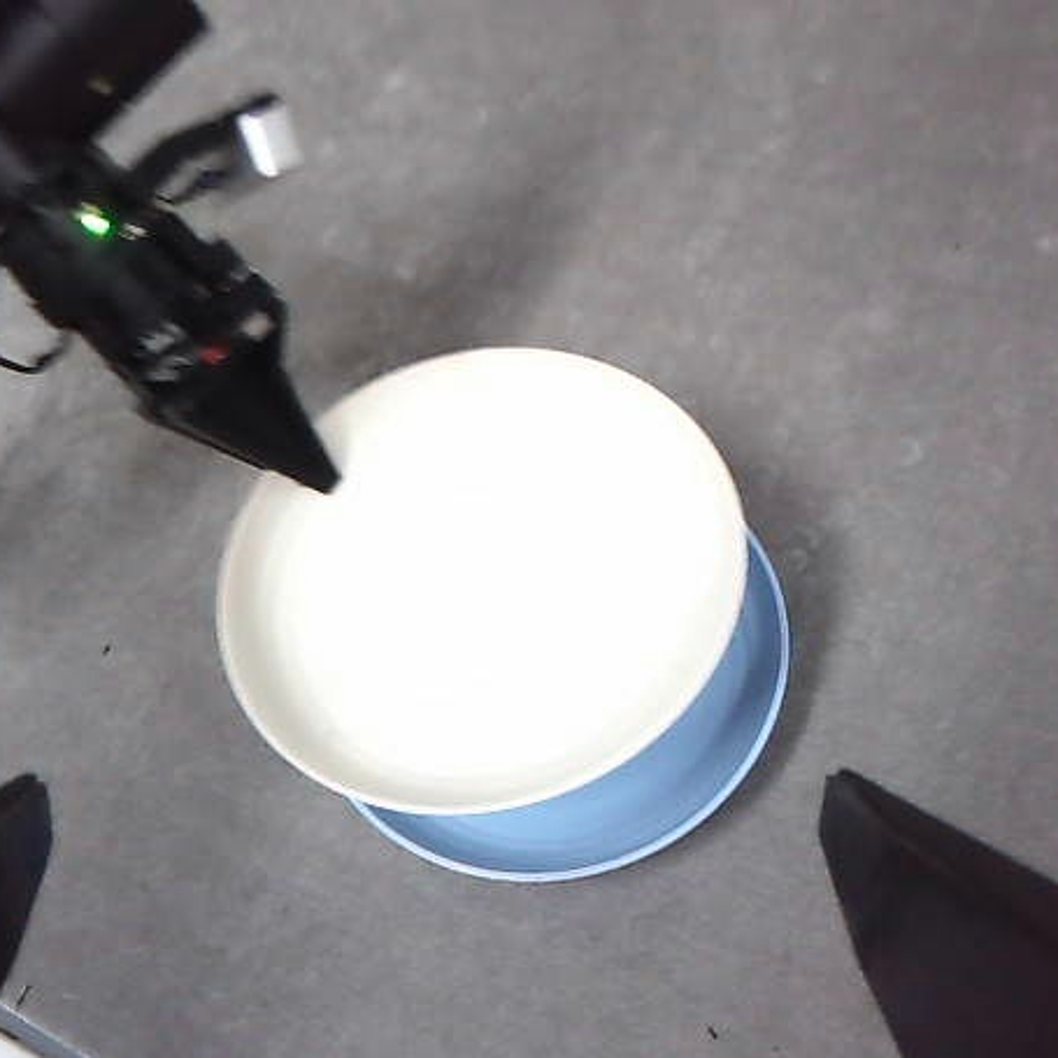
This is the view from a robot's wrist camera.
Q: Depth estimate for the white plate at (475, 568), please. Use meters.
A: about 0.419 meters
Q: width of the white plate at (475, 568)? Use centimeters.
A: about 19.5 centimeters
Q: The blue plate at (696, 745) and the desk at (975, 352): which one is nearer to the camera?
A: the blue plate
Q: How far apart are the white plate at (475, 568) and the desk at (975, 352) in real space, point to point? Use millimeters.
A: about 254 millimeters
